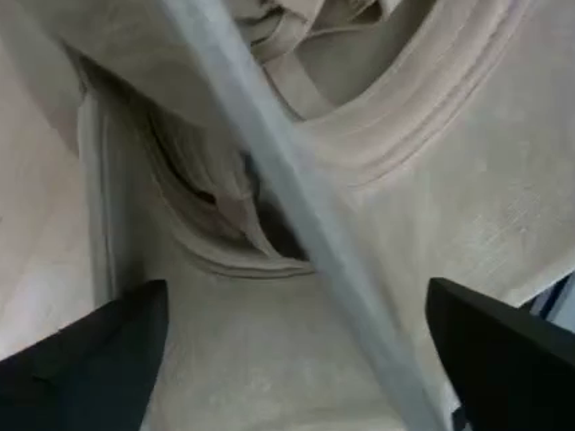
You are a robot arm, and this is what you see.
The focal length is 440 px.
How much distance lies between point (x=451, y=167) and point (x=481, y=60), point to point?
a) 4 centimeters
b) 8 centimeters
a
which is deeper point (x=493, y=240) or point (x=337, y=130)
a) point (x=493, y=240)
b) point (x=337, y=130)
a
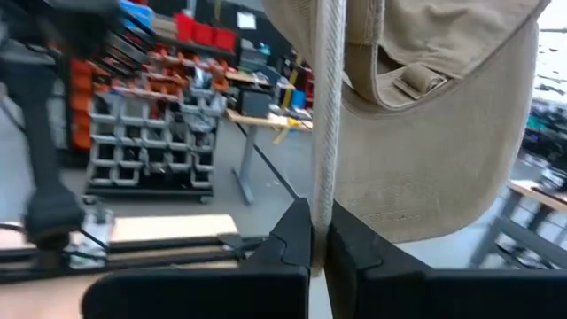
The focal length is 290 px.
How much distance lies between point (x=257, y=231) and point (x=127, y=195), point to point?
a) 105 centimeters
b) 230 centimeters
a
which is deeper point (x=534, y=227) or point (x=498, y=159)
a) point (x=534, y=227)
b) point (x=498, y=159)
a
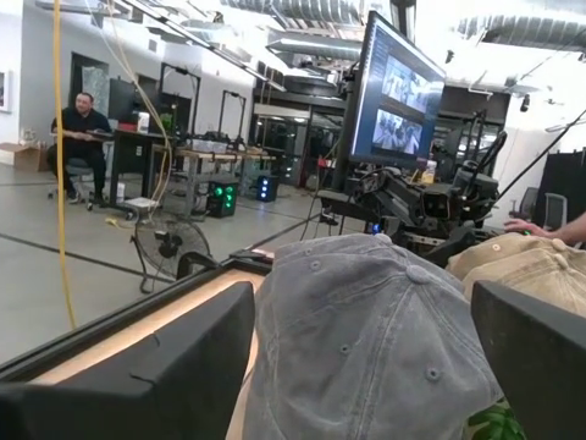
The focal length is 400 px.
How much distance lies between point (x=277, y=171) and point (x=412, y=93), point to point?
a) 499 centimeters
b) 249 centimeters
a
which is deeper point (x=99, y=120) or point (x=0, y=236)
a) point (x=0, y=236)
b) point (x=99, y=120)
b
